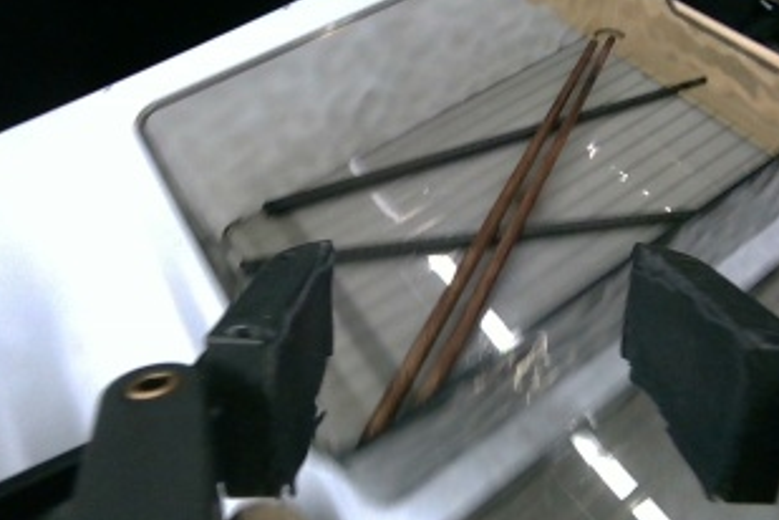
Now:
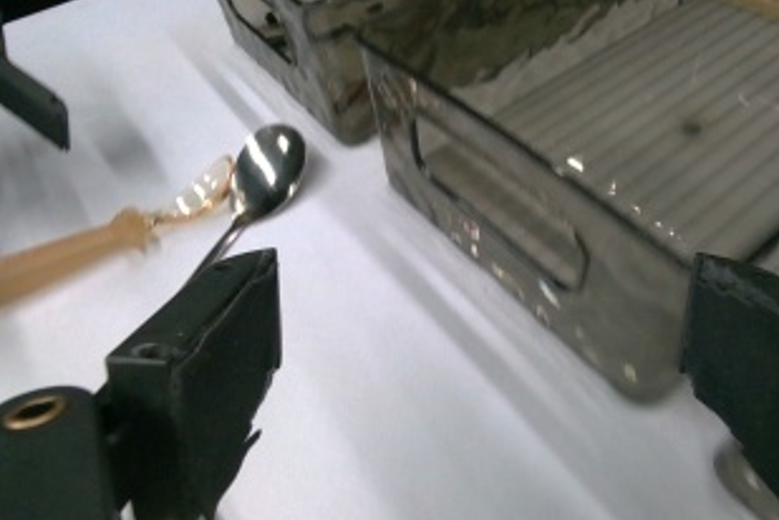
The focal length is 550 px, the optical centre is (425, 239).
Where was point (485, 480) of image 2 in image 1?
out of view
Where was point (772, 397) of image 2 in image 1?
on the gripper
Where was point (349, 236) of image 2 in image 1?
out of view
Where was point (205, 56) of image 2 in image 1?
[179, 267]
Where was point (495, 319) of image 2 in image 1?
out of view
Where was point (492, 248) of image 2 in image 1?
out of view
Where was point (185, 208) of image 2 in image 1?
out of view
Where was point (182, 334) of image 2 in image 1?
on the gripper
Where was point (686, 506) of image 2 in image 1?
out of view
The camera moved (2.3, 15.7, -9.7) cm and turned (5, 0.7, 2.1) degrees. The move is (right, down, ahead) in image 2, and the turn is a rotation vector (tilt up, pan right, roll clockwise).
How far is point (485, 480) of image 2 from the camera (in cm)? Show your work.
Same point in image 1: out of view, so can't triangulate
Estimated depth ~ 17.0 cm
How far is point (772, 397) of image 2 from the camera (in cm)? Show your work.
Same point in image 1: it moves with the camera, so can't triangulate
Estimated depth ~ 7.3 cm
